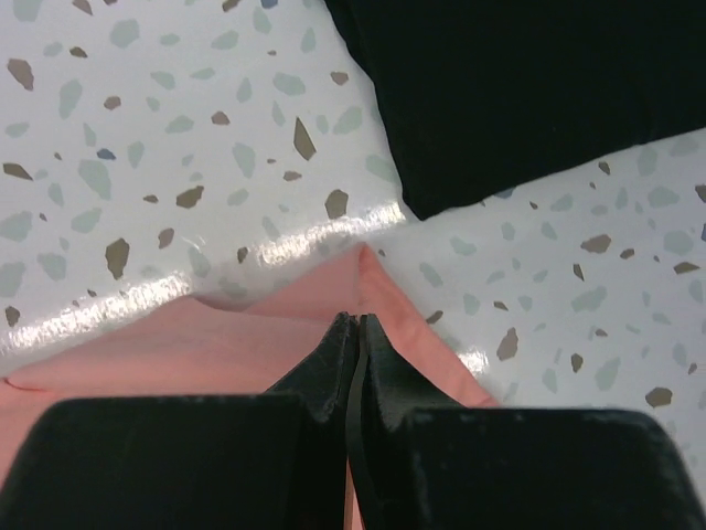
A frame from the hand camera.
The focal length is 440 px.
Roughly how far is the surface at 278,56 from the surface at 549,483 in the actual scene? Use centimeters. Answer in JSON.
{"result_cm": 28.9}
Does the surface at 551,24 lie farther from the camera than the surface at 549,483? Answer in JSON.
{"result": true}
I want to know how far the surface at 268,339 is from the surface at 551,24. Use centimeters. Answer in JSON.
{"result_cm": 26.1}
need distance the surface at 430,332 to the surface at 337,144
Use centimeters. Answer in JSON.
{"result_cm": 13.3}
